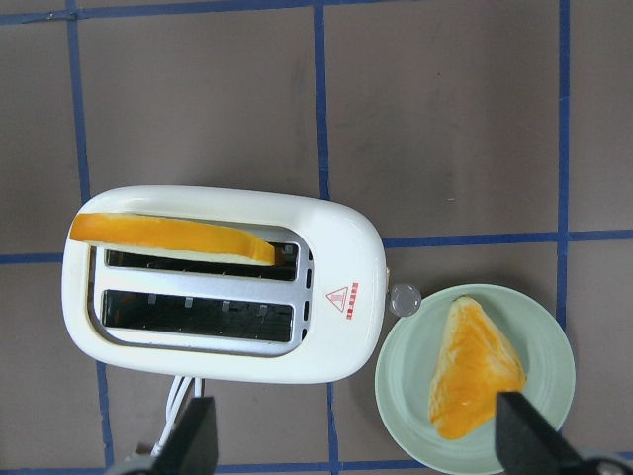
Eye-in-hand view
Robot, how far forward along the gripper's pointing direction is the white two-slot toaster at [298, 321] from your fingertips, in centimetres? Round it.
Roughly 15 cm ahead of the tips.

To center the small grey knob at [403, 297] on the gripper's axis, what sideways and vertical motion is required, in centimetres? Round it.
It needs 5 cm to the right and 0 cm up.

left shift needed to align gripper with the white two-slot toaster? Answer yes or no.
yes

